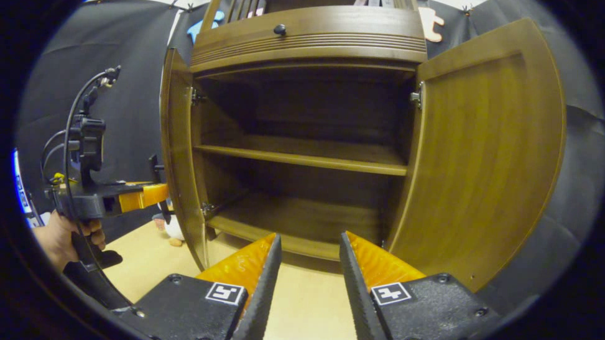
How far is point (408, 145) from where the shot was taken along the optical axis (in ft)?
1.180

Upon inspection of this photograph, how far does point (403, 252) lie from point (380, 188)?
0.404 meters

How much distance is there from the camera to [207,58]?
37.9 cm

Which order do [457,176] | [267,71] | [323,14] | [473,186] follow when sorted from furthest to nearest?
[267,71]
[323,14]
[457,176]
[473,186]

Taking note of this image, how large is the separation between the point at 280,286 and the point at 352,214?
37.2 centimetres

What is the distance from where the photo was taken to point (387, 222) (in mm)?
482

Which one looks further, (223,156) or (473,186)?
(223,156)

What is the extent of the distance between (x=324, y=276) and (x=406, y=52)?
2.188 ft

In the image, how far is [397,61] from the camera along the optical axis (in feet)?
0.903

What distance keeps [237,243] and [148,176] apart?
0.669 metres

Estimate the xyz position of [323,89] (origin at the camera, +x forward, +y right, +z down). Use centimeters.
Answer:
(62.3, 6.8, -31.0)

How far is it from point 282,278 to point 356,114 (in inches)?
24.77

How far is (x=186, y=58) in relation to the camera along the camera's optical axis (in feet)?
2.632

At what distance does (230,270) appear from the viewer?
3.67 inches

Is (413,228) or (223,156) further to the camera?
(223,156)

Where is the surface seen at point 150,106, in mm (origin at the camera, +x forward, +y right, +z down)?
(762, -797, -353)

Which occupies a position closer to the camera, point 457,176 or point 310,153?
point 457,176

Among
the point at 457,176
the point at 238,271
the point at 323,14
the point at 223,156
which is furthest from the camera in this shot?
the point at 223,156

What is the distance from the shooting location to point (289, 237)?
0.554m

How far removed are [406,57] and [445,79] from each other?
119 mm

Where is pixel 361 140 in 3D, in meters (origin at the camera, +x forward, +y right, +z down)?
(0.632, 0.195, -0.108)

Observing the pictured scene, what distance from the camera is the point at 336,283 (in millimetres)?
497

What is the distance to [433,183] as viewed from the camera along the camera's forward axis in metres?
0.240
